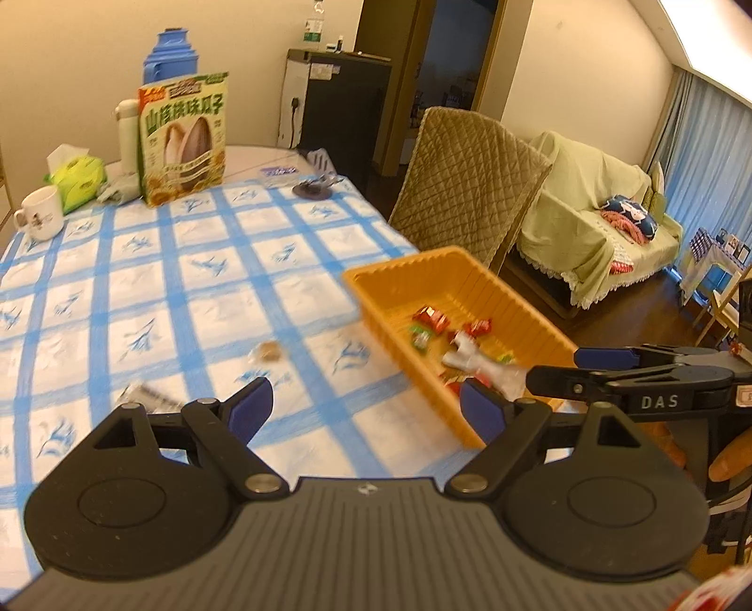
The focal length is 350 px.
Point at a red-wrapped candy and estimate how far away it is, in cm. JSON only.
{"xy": [429, 317], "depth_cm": 46.1}
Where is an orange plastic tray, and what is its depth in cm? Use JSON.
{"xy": [445, 278], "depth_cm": 52.8}
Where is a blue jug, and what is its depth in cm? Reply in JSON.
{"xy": [173, 58], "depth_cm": 51.3}
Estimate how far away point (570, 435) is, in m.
0.08
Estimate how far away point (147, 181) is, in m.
0.54
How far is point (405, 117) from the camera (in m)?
2.73
